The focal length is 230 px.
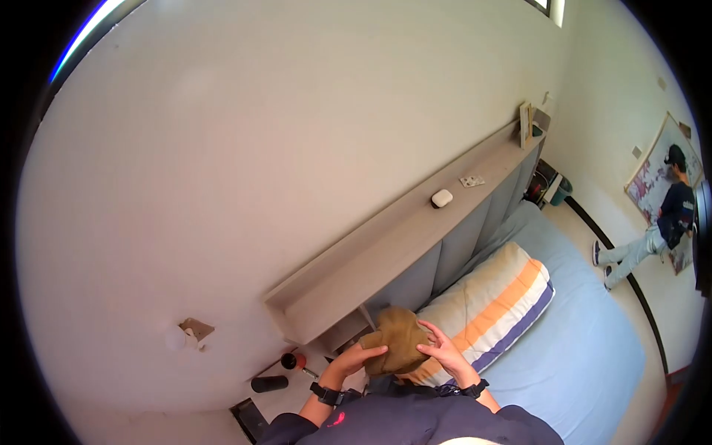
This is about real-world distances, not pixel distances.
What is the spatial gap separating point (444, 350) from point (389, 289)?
22.8 cm

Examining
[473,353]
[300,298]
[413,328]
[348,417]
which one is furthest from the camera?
[473,353]

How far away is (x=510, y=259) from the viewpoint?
33.11 inches

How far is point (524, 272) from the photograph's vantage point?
0.783 metres

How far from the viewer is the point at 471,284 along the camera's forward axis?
856mm

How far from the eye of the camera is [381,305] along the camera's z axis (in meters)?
0.606

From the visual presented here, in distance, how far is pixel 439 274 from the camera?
2.591 ft

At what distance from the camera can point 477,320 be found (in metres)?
0.749

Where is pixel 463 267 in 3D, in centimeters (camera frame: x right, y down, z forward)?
(45.8, 13.3, 96.9)

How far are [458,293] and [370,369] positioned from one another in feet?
1.775

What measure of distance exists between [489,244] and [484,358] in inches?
21.71

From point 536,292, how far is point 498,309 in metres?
0.207

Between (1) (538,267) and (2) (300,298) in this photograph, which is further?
(1) (538,267)

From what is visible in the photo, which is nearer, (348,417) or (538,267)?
(348,417)

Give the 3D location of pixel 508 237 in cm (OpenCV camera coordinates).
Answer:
(77.5, -0.5, 104.6)

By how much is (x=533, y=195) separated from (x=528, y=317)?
90.3 cm

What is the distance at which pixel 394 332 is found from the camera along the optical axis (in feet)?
1.487

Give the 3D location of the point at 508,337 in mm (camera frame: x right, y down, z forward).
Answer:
(590, 401, 728)

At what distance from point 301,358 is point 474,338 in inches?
28.21

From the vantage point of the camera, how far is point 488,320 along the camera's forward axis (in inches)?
29.19

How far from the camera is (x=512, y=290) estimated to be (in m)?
0.764

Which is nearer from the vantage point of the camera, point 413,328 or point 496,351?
point 413,328

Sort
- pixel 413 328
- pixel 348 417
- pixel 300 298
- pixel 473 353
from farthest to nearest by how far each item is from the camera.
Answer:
pixel 473 353 → pixel 300 298 → pixel 413 328 → pixel 348 417
